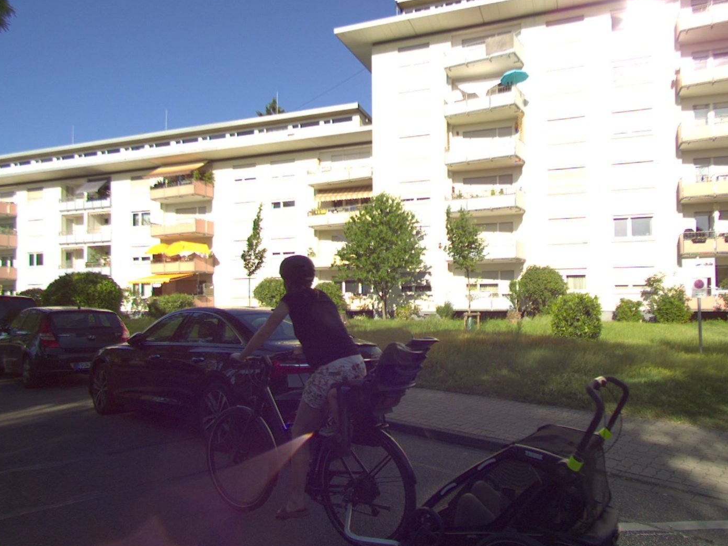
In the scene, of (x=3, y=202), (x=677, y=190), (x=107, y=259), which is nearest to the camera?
(x=677, y=190)

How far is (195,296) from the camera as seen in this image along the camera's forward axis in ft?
135

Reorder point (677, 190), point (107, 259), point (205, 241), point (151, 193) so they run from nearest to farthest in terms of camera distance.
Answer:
point (677, 190), point (205, 241), point (151, 193), point (107, 259)

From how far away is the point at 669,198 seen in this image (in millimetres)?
26575

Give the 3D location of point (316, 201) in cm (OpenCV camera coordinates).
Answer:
(-322, -488, 3700)

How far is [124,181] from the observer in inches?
1743

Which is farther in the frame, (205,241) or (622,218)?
(205,241)

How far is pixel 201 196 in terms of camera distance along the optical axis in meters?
39.5

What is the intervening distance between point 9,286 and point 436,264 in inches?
1539

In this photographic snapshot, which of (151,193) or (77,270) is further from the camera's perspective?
(77,270)

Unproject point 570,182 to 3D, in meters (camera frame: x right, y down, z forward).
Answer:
(11.65, -4.91, 28.69)

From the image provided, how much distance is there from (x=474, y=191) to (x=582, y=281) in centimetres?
812

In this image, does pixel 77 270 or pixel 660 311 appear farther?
pixel 77 270

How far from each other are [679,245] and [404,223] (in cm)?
1466

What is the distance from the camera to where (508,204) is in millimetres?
28214

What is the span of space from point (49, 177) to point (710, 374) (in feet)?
179

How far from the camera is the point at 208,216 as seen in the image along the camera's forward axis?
41036 millimetres

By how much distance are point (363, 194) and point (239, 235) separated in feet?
33.2

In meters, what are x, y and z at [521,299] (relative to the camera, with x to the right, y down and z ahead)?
(8.06, 1.33, 26.03)

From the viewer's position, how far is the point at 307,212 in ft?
122

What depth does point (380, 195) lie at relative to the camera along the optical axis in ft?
109

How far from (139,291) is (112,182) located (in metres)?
11.7

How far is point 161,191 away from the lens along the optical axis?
42097 mm
